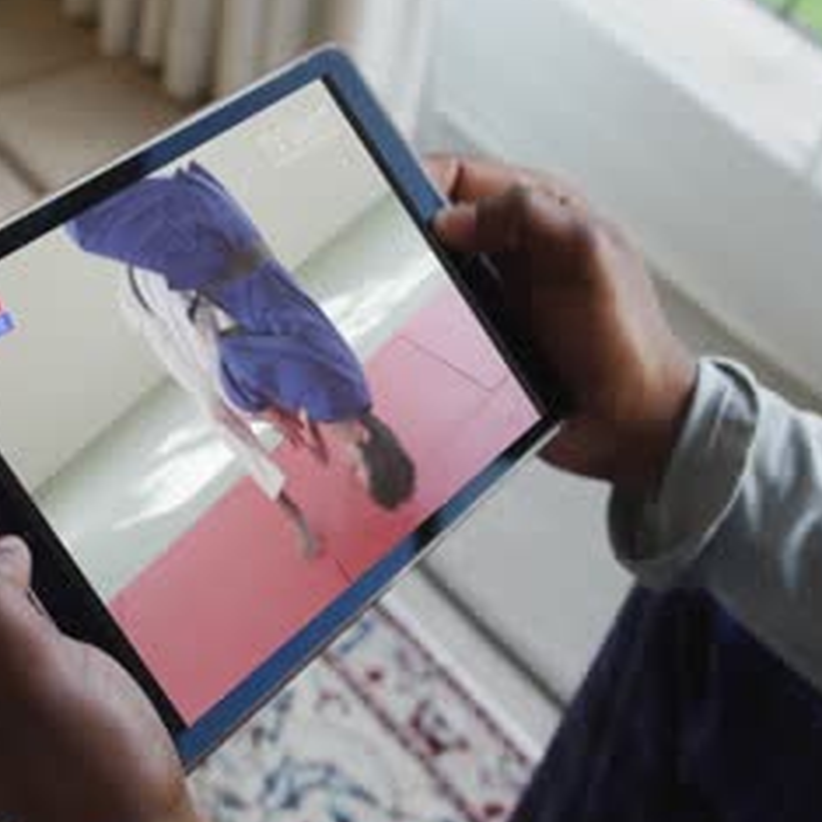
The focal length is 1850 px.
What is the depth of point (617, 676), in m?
0.741
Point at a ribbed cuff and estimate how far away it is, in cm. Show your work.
Position in the image: (690, 480)
Opposite edges: (638, 578), (746, 369)
Size in the image = √((746 − 638)² + (578 − 369)²) = 235 px
True size ≈ 8.8 cm
Distance from the camera = focal length × true size / size in the image = 1850 × 8.8 / 235 = 69.3 cm
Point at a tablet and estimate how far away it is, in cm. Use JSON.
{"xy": [218, 386], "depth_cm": 66.7}
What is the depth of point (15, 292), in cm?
62.7
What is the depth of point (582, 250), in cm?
70.7
